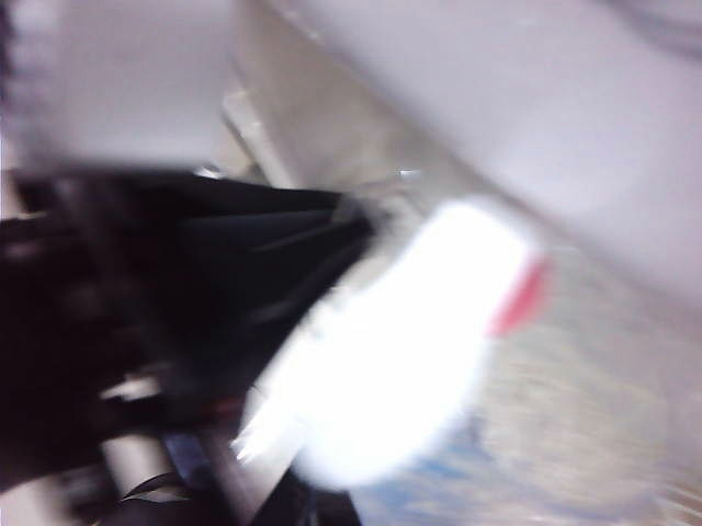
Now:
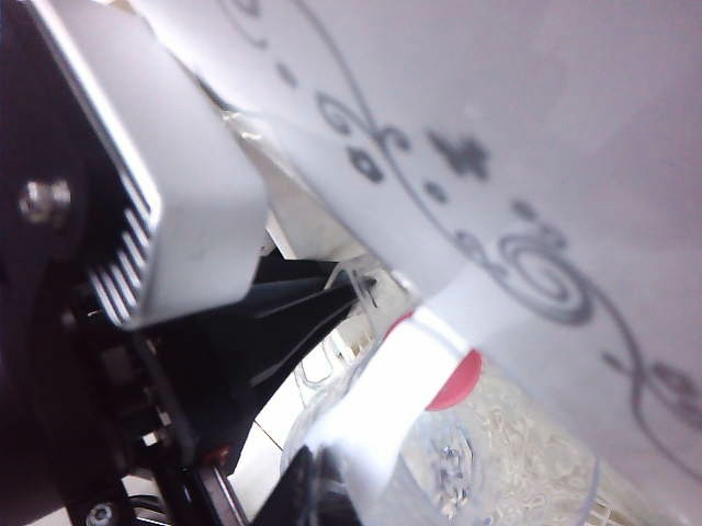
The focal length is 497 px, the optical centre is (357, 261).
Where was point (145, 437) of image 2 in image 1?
[123, 390]
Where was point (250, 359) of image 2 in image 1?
[251, 297]
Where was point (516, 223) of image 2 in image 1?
moved
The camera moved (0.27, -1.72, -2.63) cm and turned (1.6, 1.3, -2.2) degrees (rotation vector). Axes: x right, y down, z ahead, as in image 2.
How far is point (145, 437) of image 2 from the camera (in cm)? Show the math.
Match in image 1: (123, 390)
Lens distortion: small
With the camera's turn undone = (123, 390) rotated by (-1.6, -1.3, 2.2) degrees = (102, 397)
Parallax in x = 102 - 145 = -43 px
Pixels from centre = 102 - 357 = -255 px
Depth = (focal length * move right - pixels from centre * move ahead) / parallax = (497 * 0.27 - (-255) * (-2.63)) / (-43) = (134.19 - 670.65) / (-43) = -536.46 / (-43) = 12.5 cm
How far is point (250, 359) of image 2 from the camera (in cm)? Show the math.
Match in image 1: (251, 297)
Lens distortion: small
With the camera's turn undone = (251, 297) rotated by (-1.6, -1.3, 2.2) degrees = (237, 307)
Parallax in y = 307 - 359 = -52 px
Pixels from centre = 307 - 261 = 46 px
Depth = (focal length * move down - pixels from centre * move ahead) / parallax = (497 * (-1.72) - 46 * (-2.63)) / (-52) = (-854.84 - (-120.98)) / (-52) = -733.86 / (-52) = 14.1 cm
